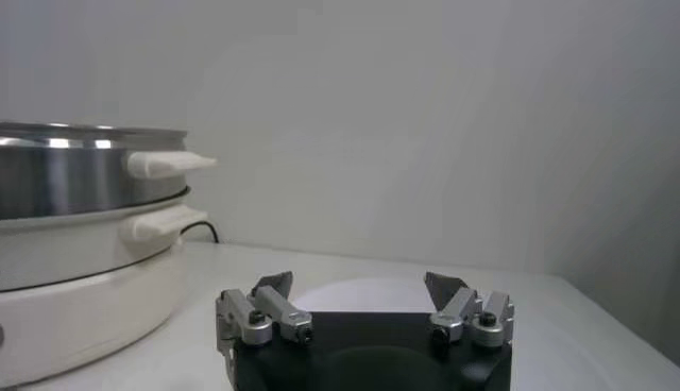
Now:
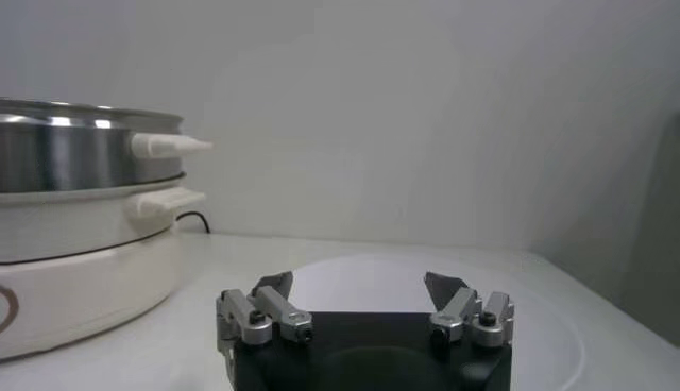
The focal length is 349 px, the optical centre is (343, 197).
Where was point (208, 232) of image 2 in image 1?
[217, 242]
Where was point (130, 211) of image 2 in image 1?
[125, 235]
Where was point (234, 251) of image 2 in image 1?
[241, 265]
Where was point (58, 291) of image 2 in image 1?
[48, 319]
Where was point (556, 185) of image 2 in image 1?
[584, 206]
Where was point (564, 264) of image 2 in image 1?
[590, 290]
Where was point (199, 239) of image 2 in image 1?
[206, 250]
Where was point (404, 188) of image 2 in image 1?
[419, 204]
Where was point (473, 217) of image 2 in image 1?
[492, 237]
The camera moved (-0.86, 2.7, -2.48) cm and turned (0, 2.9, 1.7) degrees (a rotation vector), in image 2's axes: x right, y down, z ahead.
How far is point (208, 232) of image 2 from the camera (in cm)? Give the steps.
In image 1: (217, 242)
Lens distortion: small
Corrected for the turn = (217, 242) rotated by (0, -2.9, -1.7) degrees = (198, 247)
Shift in y = 247 - 232 = 15 px
Pixels from centre = 247 - 197 = 50 px
Depth = (focal length * move down - pixels from centre * move ahead) / shift = (349 * 2.7 - 50 * (-2.48)) / 15 = (942.3 - (-124)) / 15 = 1066.3 / 15 = 71.1 cm
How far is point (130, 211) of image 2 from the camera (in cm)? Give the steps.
In image 1: (125, 235)
Lens distortion: small
Corrected for the turn = (125, 235) rotated by (0, -2.9, -1.7) degrees = (101, 243)
Shift in y = 243 - 211 = 32 px
Pixels from centre = 243 - 197 = 46 px
Depth = (focal length * move down - pixels from centre * move ahead) / shift = (349 * 2.7 - 46 * (-2.48)) / 32 = (942.3 - (-114.08)) / 32 = 1056.38 / 32 = 33.0 cm
